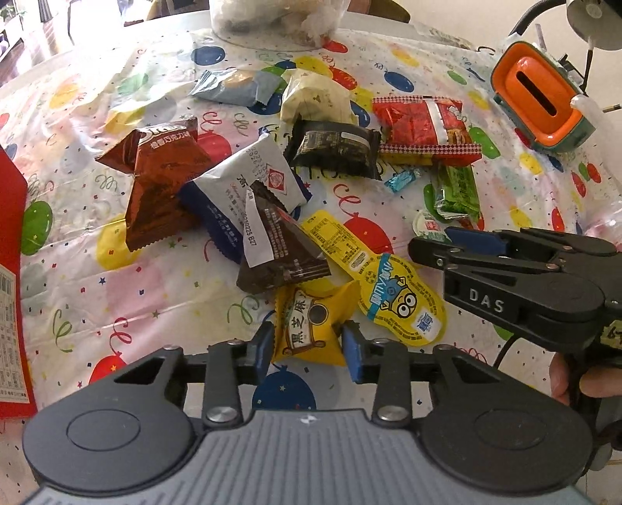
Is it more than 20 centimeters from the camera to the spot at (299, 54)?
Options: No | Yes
Yes
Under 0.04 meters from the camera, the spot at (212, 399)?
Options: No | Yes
No
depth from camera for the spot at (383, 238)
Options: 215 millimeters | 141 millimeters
215 millimeters
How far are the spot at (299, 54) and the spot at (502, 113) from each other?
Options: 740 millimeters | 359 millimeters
359 millimeters
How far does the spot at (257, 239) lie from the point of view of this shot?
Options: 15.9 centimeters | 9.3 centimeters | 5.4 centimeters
15.9 centimeters
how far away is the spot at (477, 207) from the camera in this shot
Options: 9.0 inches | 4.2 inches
9.0 inches
